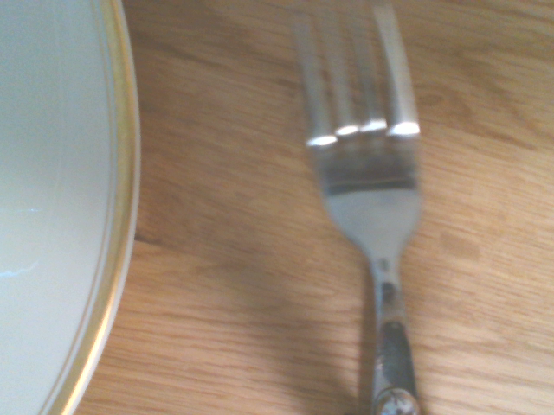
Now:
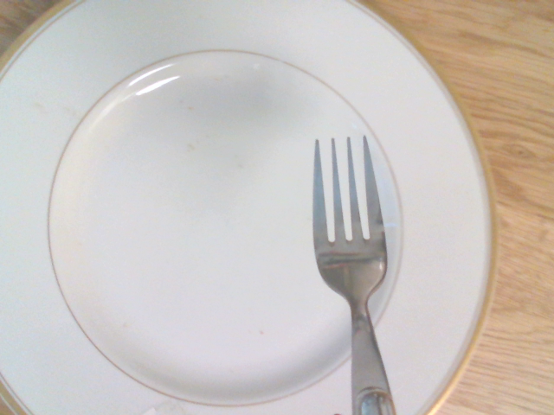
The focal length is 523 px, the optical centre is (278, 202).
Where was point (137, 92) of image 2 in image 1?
out of view
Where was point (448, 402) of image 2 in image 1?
out of view
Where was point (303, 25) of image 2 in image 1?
out of view
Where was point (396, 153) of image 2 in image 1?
out of view
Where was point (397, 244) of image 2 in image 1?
out of view
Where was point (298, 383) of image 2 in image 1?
out of view
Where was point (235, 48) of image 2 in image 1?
out of view
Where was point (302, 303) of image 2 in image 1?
out of view
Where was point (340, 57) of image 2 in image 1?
out of view
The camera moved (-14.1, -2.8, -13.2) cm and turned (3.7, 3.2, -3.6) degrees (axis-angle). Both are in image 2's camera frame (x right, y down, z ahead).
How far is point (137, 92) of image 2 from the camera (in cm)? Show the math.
Match in image 1: out of view, so can't triangulate
Estimated depth ≈ 25.2 cm
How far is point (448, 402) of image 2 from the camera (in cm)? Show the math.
Match in image 1: out of view, so can't triangulate
Estimated depth ≈ 26.5 cm
